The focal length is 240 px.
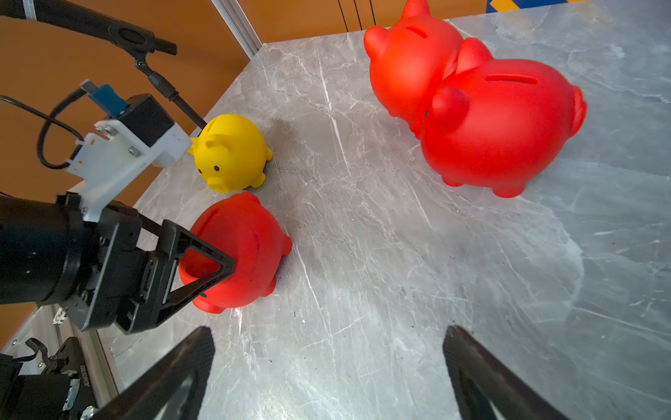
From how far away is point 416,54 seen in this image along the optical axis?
24.8 cm

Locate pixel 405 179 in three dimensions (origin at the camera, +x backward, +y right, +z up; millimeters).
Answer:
(-291, 95, 30)

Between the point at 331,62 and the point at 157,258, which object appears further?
the point at 331,62

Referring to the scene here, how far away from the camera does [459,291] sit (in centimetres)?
21.4

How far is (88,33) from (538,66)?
562 millimetres

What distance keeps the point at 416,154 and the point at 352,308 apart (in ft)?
0.63

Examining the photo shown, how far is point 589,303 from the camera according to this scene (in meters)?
0.18

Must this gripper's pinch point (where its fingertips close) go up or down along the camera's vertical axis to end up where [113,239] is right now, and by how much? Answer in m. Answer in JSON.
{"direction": "up", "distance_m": 0.031}

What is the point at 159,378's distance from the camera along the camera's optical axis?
6.8 centimetres

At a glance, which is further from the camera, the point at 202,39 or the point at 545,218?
the point at 202,39

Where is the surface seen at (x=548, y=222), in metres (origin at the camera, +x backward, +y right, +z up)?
(-0.211, 0.198, -0.014)

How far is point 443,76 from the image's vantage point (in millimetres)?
247

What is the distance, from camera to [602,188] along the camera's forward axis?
206 mm

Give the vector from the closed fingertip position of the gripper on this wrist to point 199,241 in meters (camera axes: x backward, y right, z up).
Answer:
(-0.082, -0.097, 0.025)

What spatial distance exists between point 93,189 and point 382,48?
0.982 feet

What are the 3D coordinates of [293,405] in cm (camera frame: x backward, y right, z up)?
(-22.6, -3.3, -18.0)

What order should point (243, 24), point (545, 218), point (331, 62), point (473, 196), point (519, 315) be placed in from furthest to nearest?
point (243, 24) → point (331, 62) → point (473, 196) → point (545, 218) → point (519, 315)

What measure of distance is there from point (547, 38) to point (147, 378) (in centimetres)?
47.7

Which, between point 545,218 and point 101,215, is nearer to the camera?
point 101,215

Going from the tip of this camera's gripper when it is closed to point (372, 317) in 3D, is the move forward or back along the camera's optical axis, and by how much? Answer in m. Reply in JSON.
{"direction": "forward", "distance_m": 0.138}

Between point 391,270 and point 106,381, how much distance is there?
0.43 metres

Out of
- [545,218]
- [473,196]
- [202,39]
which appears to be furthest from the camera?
[202,39]

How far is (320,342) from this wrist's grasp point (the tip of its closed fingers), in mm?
169

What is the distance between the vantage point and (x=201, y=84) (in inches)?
25.09

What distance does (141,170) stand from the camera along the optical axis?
17.9 cm

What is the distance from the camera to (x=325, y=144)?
38.0cm

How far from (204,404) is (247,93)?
56.4 cm
